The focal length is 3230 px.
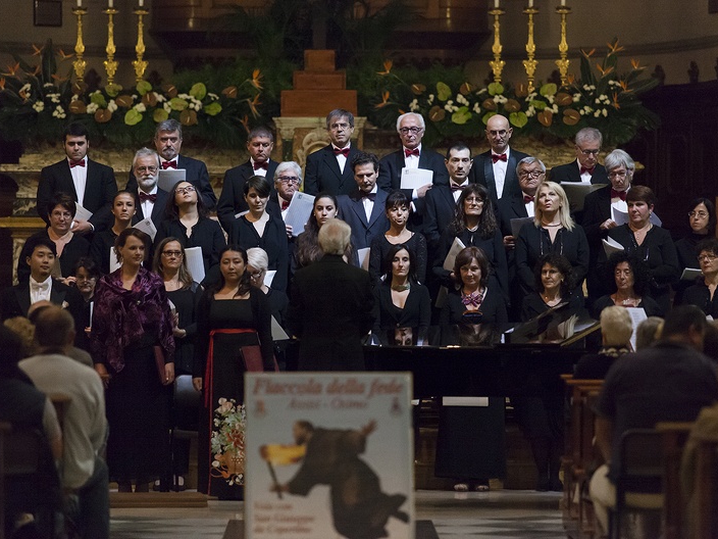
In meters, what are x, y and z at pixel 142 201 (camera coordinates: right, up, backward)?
(-1.31, 0.41, -19.57)

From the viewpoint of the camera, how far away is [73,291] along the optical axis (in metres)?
17.3

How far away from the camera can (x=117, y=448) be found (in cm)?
1667

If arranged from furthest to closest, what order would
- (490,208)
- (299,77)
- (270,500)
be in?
1. (299,77)
2. (490,208)
3. (270,500)

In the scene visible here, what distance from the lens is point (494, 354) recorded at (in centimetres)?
1549

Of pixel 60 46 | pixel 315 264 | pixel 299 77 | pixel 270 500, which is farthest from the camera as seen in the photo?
pixel 60 46

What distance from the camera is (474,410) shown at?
678 inches

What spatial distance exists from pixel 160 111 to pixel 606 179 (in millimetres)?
3776

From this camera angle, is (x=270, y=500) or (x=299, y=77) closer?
(x=270, y=500)

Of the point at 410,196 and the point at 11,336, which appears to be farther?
the point at 410,196

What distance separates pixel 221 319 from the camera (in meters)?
16.4

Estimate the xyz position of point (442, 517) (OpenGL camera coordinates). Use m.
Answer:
(0.40, -1.19, -15.49)

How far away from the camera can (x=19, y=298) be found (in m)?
17.4

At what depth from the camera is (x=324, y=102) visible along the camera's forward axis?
2303 cm

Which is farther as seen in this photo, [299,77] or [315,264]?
[299,77]

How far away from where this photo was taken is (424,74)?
76.7 feet

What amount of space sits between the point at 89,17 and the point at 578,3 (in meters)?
4.57

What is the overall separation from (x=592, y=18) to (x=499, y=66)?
5.91 m

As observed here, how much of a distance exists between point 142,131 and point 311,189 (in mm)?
2897

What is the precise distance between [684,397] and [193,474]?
6812 millimetres

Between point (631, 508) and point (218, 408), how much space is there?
500cm

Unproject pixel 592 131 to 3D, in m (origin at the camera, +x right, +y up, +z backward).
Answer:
(1.45, 0.86, -20.10)

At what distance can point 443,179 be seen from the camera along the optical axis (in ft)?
65.7
